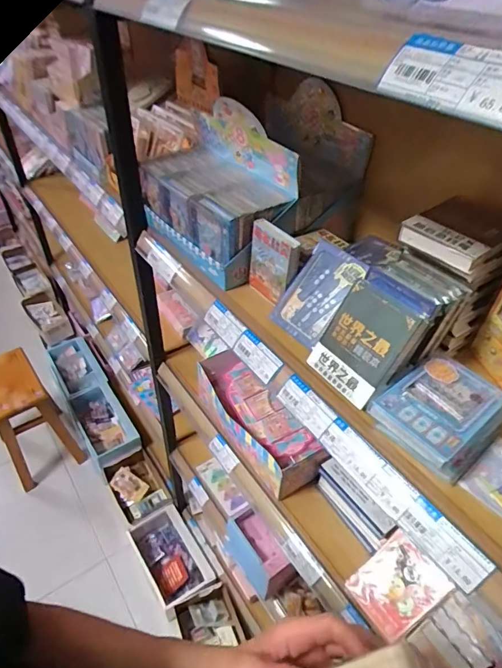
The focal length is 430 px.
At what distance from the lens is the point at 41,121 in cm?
113.8

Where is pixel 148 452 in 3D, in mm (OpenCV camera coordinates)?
(-406, 468, 1666)

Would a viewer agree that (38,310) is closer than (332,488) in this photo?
No

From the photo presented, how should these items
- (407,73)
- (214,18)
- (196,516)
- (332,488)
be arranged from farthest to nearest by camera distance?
(196,516) → (332,488) → (214,18) → (407,73)

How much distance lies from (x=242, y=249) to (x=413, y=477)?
38.1 cm

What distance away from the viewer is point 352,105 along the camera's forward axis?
0.650 metres

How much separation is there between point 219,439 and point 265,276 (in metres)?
0.392

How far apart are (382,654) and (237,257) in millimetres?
498

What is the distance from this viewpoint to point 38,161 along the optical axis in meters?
1.840

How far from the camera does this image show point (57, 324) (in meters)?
2.185

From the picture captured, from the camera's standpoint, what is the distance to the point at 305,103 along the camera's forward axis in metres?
0.759

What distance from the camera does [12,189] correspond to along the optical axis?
2486 millimetres

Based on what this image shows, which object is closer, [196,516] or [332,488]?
[332,488]

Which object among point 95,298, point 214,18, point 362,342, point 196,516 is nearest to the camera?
point 214,18

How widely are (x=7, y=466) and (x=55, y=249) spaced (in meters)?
0.954

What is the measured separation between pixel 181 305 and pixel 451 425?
793 mm

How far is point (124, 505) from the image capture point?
155.7 centimetres

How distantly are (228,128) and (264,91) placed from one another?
157mm

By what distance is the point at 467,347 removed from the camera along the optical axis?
0.576m

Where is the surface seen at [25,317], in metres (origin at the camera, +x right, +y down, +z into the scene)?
(-1.227, -0.090, 2.296)

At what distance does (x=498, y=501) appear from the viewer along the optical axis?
0.417 metres

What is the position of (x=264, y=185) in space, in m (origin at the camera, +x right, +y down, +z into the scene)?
(0.021, -0.230, 0.674)

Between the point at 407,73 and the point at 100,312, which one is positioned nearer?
the point at 407,73
